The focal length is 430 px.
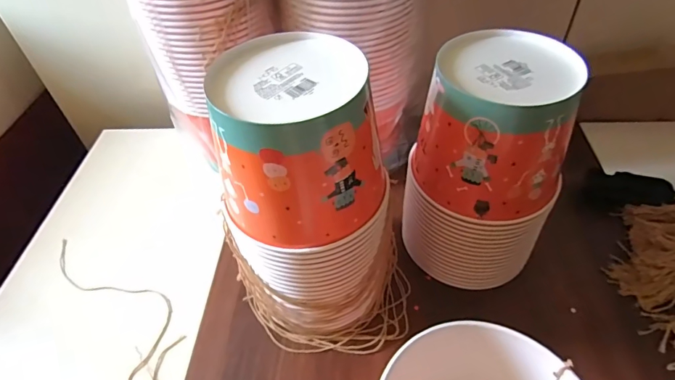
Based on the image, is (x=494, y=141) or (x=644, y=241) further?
(x=644, y=241)

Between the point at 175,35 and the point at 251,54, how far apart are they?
179 millimetres

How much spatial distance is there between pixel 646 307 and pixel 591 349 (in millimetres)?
98

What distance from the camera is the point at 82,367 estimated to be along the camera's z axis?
49.4cm

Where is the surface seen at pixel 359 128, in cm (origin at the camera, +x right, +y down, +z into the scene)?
(1.8, -4.9, 34.1)

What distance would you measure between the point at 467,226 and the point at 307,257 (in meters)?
0.232

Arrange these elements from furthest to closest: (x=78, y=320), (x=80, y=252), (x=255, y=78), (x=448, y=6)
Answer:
(x=448, y=6), (x=80, y=252), (x=78, y=320), (x=255, y=78)

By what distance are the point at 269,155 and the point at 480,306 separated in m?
0.344

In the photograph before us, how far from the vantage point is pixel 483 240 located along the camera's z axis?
1.700 feet

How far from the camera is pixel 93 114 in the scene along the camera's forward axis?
3.041 feet

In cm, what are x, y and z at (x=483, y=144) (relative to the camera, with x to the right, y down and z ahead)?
(13.1, -4.1, 38.4)

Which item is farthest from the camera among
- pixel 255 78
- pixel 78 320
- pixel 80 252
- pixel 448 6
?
pixel 448 6

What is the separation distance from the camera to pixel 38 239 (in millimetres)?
626

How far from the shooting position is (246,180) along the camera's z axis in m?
0.345

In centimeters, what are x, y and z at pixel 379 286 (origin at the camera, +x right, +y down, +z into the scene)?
(4.9, 11.5, 50.5)

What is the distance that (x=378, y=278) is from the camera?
1.629ft

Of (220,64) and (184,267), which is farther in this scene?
(184,267)

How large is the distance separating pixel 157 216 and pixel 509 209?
52.0 cm

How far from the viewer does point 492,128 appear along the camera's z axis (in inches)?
14.55

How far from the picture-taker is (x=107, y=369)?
0.488m

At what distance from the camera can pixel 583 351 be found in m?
0.476

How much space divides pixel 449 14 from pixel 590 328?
2.043ft

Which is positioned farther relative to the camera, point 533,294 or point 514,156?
point 533,294
